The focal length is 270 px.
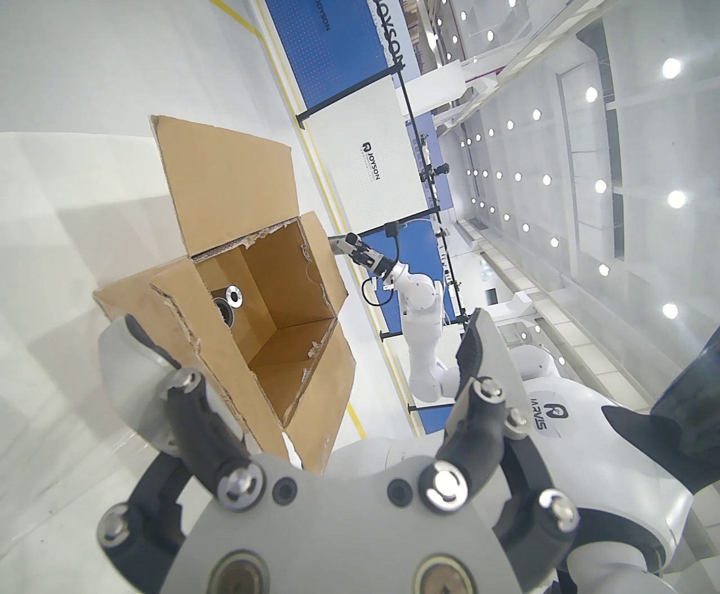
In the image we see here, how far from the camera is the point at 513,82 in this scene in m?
5.357

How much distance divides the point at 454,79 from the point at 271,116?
160.49 inches

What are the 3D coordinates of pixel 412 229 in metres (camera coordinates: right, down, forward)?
(0.797, -0.844, 3.123)

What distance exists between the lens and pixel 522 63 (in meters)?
4.431

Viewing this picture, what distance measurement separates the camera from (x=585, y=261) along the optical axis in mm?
5036

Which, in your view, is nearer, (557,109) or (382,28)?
(382,28)

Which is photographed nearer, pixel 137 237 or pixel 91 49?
pixel 137 237

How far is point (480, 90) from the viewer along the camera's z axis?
17.089 ft

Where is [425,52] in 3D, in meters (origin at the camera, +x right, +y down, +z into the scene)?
(1.555, -4.754, 4.867)

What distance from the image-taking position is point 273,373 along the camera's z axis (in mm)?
456

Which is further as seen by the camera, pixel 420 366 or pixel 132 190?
pixel 420 366

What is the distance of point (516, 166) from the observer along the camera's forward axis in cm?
613.1

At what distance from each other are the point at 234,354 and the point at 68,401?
0.566 ft

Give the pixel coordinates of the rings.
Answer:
(232,296)

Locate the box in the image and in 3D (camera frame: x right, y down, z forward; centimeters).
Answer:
(286, 282), at (-12.2, -4.2, 57.5)

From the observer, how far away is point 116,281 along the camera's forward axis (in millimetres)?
326

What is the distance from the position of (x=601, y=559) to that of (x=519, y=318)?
7.157 metres

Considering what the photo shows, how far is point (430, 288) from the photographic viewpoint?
2.191 ft

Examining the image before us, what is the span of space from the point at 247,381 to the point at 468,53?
7.671 metres
